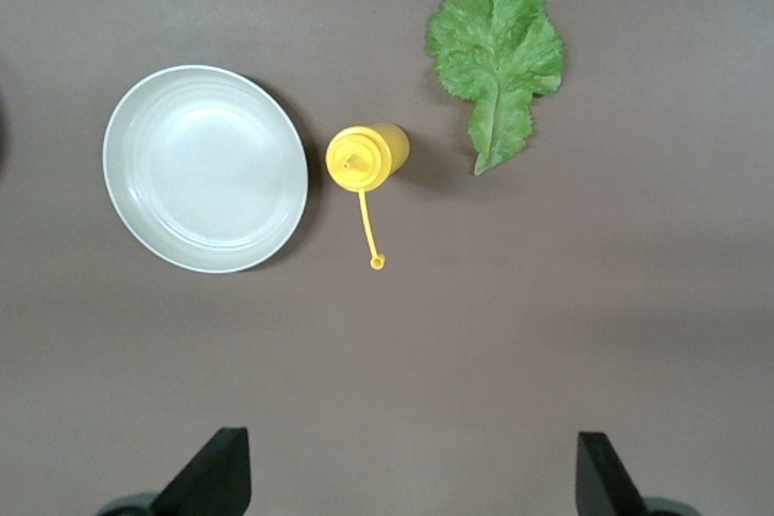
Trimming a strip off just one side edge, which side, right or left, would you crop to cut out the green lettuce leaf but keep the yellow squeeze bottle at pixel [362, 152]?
right
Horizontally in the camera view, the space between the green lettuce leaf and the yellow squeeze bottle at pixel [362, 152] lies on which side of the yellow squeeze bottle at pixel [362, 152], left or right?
right
